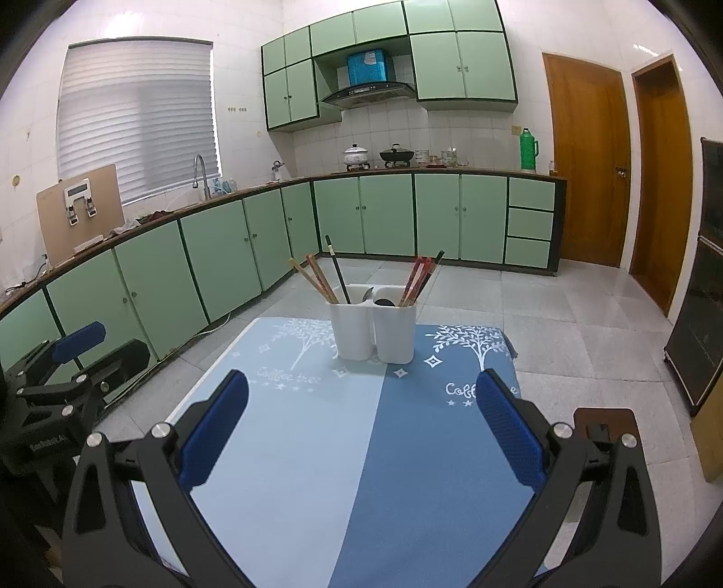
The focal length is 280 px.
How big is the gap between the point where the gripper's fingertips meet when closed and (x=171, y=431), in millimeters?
90

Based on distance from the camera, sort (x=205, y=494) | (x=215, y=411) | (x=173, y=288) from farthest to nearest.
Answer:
1. (x=173, y=288)
2. (x=205, y=494)
3. (x=215, y=411)

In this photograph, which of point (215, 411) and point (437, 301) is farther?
point (437, 301)

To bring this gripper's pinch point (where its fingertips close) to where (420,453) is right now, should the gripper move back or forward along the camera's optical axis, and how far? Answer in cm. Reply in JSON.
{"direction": "forward", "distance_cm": 18.8}

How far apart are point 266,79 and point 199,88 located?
815mm

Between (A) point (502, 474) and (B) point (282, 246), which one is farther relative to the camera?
(B) point (282, 246)

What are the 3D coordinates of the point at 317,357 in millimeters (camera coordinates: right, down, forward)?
(-86, 119, 521)

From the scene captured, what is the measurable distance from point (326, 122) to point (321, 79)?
488 millimetres

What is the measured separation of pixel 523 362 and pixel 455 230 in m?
1.244

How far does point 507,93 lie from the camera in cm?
142.2

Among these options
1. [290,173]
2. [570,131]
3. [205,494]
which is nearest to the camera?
[205,494]

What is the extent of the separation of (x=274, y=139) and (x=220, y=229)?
1550 mm

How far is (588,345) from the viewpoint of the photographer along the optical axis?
110.2 centimetres

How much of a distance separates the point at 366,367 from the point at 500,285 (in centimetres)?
164.4

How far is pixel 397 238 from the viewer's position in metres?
2.281

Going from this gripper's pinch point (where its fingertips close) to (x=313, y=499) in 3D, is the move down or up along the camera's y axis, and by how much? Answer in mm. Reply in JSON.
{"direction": "down", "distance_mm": 211}

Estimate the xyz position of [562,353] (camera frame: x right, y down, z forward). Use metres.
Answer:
(1.005, 0.287, 1.106)

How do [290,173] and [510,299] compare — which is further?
[290,173]

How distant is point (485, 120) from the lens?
193.3 cm

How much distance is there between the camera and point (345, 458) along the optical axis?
322 millimetres

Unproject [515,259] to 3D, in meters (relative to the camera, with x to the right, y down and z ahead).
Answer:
(1.204, -0.286, 1.927)

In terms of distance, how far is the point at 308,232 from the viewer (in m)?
2.422

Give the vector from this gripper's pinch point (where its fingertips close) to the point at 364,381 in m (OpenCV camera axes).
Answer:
(0.003, 0.108, 0.325)

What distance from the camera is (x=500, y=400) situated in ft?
0.295

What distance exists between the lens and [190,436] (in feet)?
0.216

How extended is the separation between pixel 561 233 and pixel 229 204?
2.354 metres

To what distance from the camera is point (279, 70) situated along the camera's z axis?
77.88 inches
